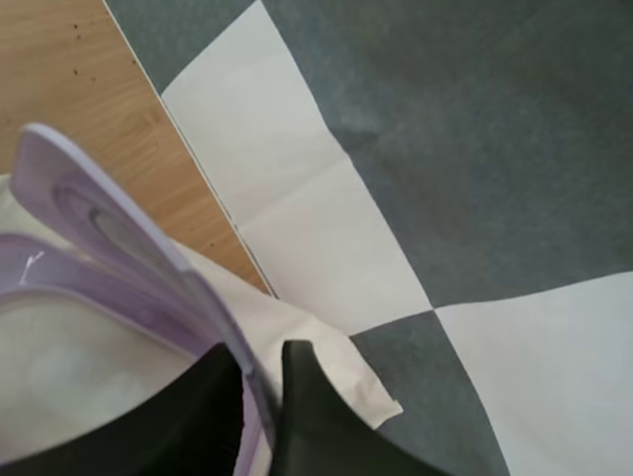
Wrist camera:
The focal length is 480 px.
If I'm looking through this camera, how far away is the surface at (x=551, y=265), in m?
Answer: 0.152 m
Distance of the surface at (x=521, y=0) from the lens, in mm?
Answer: 124 mm
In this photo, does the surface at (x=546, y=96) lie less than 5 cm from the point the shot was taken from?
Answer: no
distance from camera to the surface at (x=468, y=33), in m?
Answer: 0.141 m
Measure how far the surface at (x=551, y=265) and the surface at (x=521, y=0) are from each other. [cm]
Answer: 8.0 cm
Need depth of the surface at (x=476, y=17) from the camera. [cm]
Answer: 13.7 cm
